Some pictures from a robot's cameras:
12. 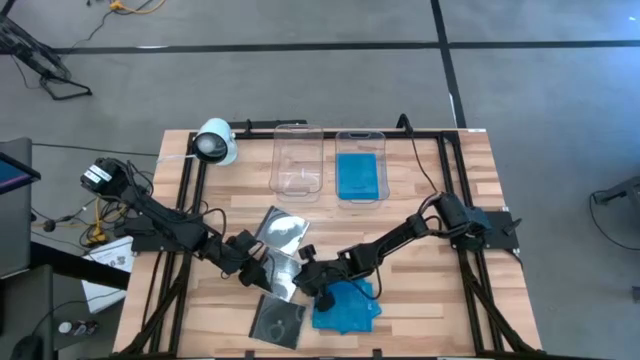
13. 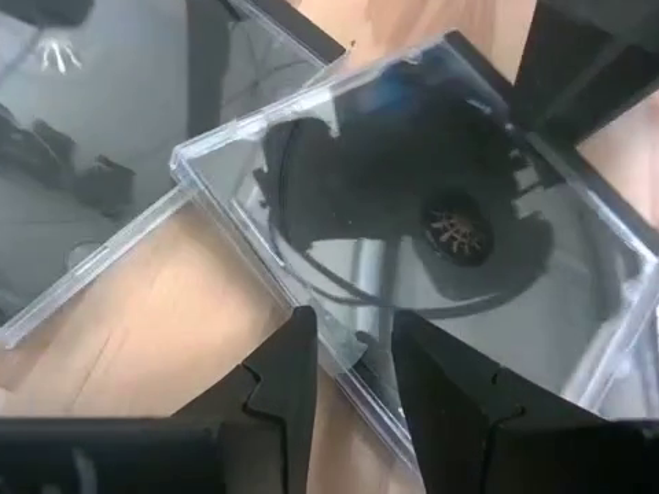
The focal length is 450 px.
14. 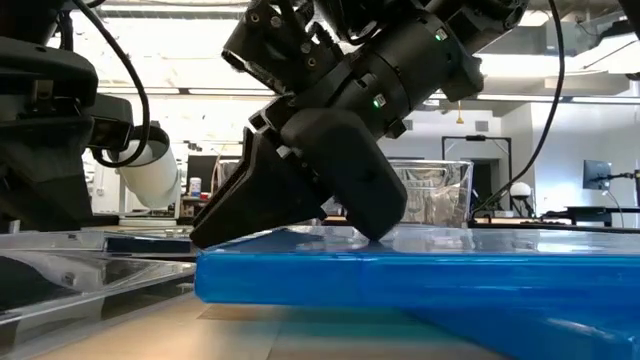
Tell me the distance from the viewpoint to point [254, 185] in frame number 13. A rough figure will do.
approximately 0.14 m
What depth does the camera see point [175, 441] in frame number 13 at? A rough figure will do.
approximately 0.04 m
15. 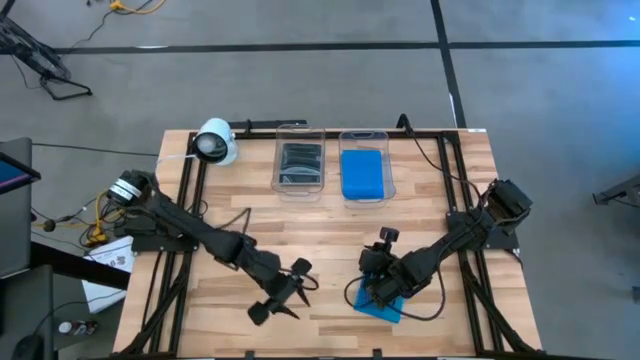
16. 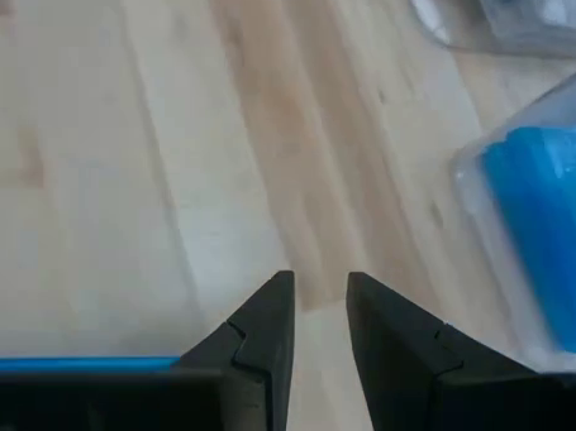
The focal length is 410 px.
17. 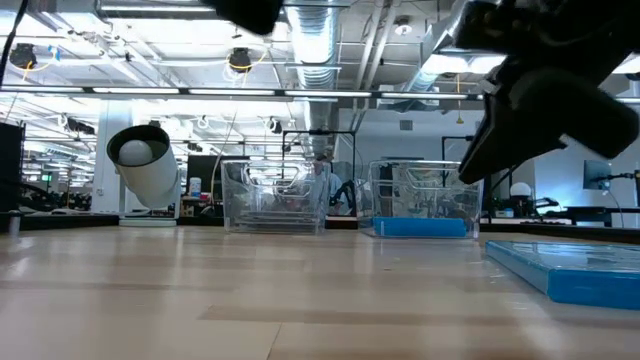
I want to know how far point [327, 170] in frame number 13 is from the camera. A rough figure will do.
approximately 0.15 m
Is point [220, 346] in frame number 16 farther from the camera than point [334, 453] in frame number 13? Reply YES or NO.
NO
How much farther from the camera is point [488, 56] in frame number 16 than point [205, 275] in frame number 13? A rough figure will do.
0.20 m
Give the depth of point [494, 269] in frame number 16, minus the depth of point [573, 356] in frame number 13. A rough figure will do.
0.10 m
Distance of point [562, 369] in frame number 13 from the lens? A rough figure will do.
approximately 0.15 m
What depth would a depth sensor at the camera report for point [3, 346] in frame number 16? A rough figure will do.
approximately 0.13 m
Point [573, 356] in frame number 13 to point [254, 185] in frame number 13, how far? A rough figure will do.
approximately 0.12 m
